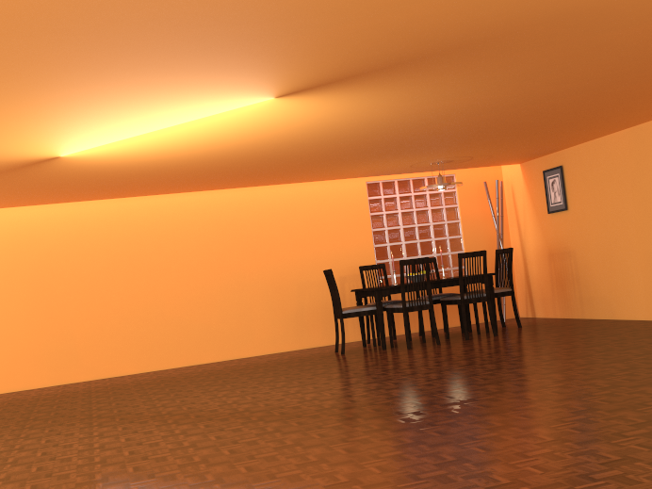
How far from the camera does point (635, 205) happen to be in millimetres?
7363

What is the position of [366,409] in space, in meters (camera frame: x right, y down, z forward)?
(0.21, 0.88, 4.44)

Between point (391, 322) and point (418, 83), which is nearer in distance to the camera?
point (418, 83)

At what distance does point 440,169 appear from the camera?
880cm

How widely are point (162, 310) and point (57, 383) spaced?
121 cm

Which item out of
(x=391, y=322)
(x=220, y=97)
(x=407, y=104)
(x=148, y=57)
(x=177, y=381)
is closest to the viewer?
(x=148, y=57)

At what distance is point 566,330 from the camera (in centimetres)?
737

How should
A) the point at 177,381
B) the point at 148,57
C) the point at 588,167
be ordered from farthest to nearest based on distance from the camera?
the point at 588,167 > the point at 177,381 > the point at 148,57

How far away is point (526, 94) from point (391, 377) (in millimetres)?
2050

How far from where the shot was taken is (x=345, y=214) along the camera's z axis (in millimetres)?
9078

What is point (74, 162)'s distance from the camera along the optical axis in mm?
5781

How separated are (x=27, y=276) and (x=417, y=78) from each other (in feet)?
16.9

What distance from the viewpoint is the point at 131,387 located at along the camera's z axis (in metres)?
7.08

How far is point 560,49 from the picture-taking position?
4170 mm

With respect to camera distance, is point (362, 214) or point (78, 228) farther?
point (362, 214)

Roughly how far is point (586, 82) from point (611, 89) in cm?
45

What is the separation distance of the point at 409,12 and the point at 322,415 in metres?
2.16

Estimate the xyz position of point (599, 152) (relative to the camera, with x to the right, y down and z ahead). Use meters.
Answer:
(2.57, -0.87, 7.80)

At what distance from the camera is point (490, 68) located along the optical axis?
174 inches

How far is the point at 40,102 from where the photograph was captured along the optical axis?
4.02 meters

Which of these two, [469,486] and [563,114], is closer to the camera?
[469,486]

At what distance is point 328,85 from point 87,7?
1733 millimetres

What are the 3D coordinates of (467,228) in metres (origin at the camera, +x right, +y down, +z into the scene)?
(1.61, -0.18, 9.46)
